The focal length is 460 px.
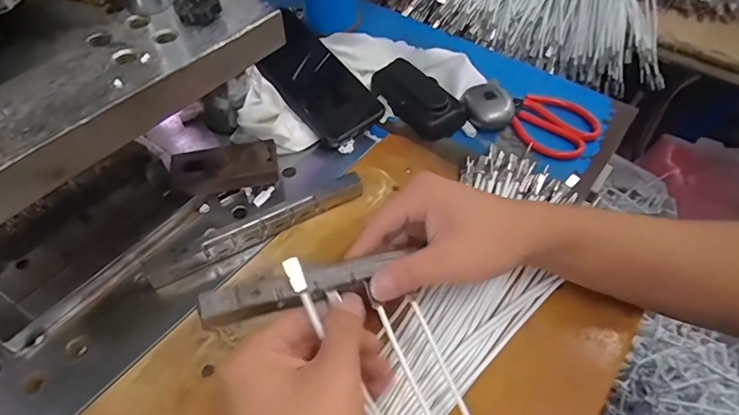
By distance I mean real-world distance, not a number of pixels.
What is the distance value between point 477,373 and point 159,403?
0.209 metres

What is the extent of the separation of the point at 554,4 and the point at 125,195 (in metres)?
0.530

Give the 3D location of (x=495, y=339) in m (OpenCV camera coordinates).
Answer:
(0.088, 0.092, 0.323)

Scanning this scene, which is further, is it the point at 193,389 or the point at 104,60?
the point at 193,389

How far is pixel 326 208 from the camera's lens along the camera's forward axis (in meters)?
0.394

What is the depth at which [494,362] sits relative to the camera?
317mm

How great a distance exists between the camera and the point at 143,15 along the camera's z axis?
271 millimetres

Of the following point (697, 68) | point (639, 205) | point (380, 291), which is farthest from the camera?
point (639, 205)

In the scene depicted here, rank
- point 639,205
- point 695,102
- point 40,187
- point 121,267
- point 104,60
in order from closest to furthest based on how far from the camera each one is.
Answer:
1. point 40,187
2. point 104,60
3. point 121,267
4. point 639,205
5. point 695,102

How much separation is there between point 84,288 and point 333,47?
32.3 cm

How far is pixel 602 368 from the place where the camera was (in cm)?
31.5

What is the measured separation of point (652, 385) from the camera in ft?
1.944

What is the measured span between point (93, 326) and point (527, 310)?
31.4 centimetres

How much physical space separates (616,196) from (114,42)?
0.731 metres

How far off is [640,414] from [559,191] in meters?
0.398

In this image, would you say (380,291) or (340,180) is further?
(340,180)

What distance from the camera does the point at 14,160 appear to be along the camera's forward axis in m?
0.198

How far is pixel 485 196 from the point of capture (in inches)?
12.24

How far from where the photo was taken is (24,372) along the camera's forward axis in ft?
1.013

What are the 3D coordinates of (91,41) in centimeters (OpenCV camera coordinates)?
(-15.1, -9.0, 25.2)

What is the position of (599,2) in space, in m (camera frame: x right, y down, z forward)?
(0.294, -0.262, 0.592)

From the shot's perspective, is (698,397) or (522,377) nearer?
(522,377)

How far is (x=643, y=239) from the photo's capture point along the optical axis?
29.9 centimetres
